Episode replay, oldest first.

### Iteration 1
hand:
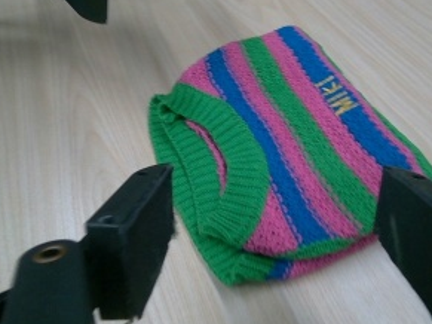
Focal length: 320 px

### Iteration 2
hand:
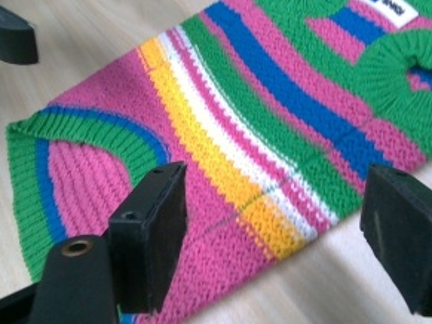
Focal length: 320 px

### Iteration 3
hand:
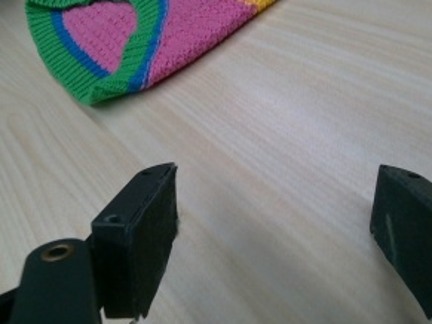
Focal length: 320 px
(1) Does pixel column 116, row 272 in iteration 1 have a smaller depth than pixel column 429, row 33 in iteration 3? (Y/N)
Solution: Y.
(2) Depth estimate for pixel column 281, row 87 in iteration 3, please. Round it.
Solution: Approximately 14 cm.
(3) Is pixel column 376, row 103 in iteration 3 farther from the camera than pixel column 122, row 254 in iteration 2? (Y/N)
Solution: Y.
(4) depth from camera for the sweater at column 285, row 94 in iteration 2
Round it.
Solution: Approximately 17 cm.
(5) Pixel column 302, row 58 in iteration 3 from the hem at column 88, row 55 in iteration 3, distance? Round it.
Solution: Approximately 13 cm.
